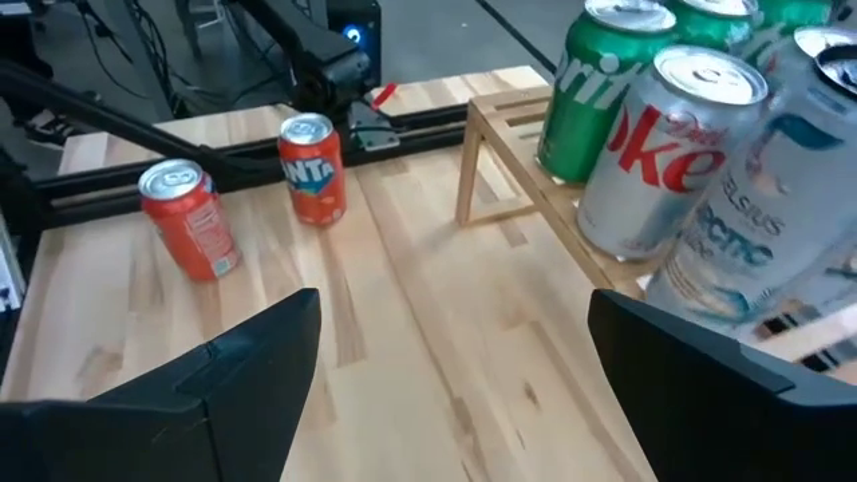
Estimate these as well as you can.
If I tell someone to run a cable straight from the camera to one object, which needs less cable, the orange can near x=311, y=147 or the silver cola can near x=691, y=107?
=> The silver cola can
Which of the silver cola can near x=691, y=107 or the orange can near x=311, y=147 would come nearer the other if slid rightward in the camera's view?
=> The orange can
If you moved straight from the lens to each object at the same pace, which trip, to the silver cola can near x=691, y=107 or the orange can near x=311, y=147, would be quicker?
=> The silver cola can
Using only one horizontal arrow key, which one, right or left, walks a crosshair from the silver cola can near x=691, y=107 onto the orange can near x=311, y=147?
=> Left
